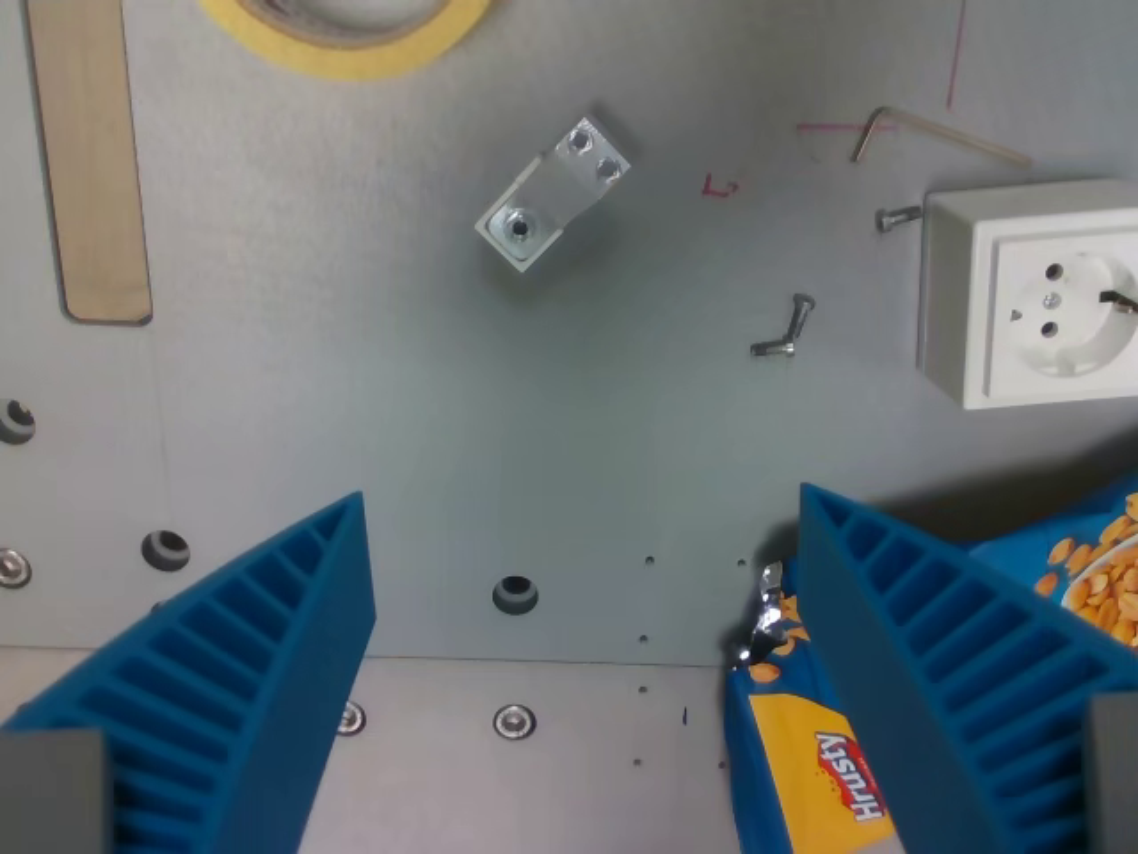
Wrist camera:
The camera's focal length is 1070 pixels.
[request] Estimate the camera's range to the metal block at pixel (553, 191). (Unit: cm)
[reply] 34.6
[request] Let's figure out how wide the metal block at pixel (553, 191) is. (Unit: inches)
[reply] 0.8
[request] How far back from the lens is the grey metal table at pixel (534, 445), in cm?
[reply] 40.7
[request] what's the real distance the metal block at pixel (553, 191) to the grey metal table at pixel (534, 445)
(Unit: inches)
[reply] 4.1
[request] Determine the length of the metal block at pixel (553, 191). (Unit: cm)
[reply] 5.2
